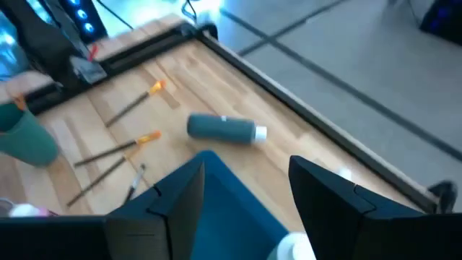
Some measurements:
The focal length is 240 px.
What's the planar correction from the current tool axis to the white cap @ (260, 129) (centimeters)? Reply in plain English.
The alignment correction needed for the white cap @ (260, 129) in gripper coordinates is 5.1 cm to the right and 11.5 cm down.
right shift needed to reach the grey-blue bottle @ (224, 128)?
Nope
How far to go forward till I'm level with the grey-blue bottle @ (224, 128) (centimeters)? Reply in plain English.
Only counting the approach direction, the grey-blue bottle @ (224, 128) is forward of the fingertip plane by 34.9 cm.
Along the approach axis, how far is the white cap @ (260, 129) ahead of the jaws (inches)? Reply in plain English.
The approach-axis offset between the TCP and the white cap @ (260, 129) is 13.8 in.
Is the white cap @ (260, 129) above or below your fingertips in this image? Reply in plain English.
In the image, the white cap @ (260, 129) is above the fingertips.
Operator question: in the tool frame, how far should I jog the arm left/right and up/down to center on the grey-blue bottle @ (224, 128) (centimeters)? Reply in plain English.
To center the grey-blue bottle @ (224, 128) on the tool axis, the gripper moves 2.3 cm to the left and 11.4 cm down.
